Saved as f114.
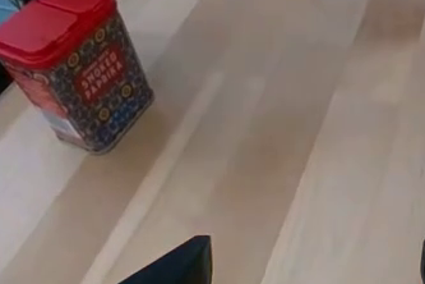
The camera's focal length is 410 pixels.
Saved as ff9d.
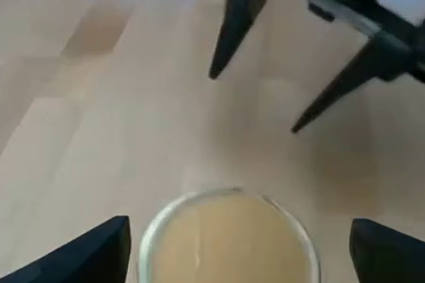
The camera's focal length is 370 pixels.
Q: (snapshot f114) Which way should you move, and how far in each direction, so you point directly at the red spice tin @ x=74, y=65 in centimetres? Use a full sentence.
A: Pointing the fingers straight at the red spice tin @ x=74, y=65 calls for a shift of 11.9 cm left and 3.9 cm up.
